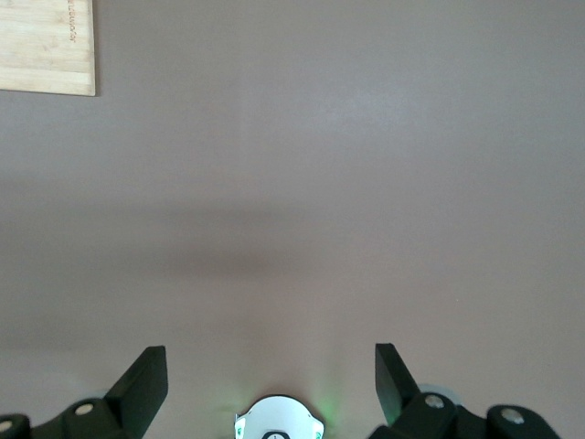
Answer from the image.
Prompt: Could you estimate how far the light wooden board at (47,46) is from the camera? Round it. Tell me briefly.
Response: Roughly 61 centimeters.

